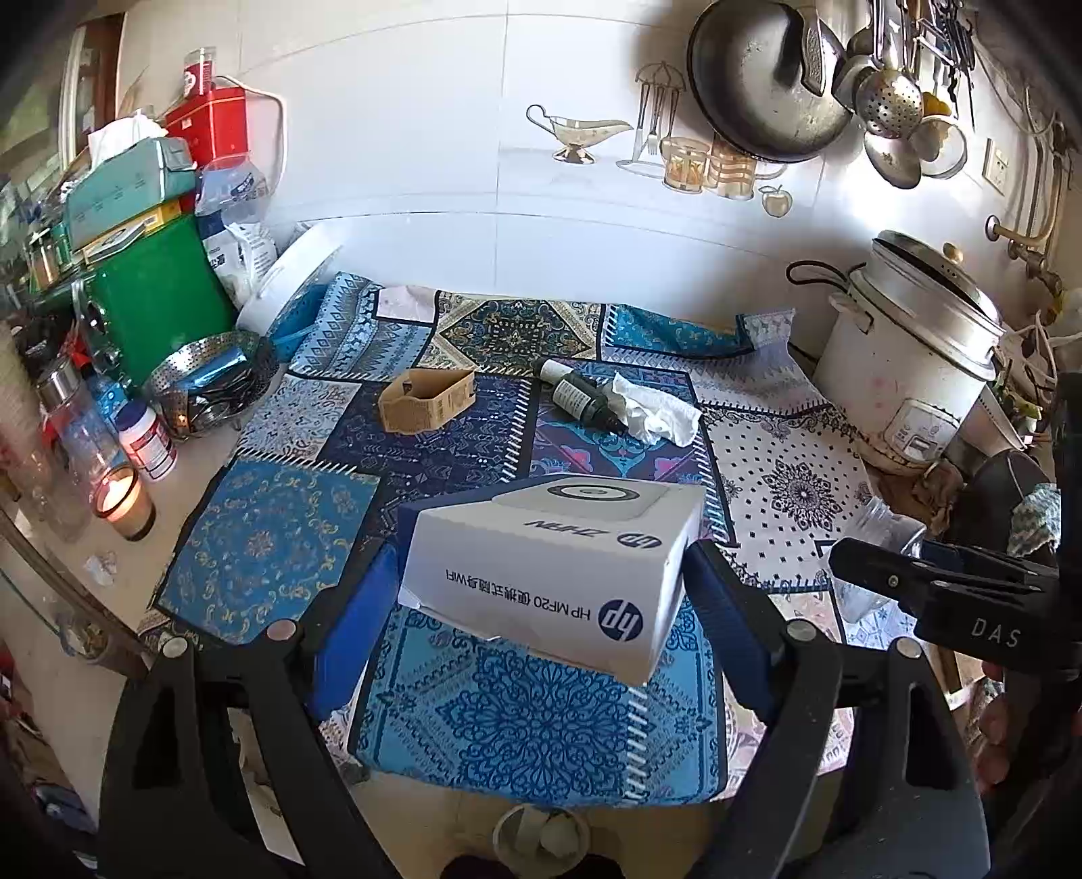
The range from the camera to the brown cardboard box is 40 cm.
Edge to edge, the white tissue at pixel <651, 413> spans 5 cm.
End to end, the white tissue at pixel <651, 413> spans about 10 cm.
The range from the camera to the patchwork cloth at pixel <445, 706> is 24 cm.
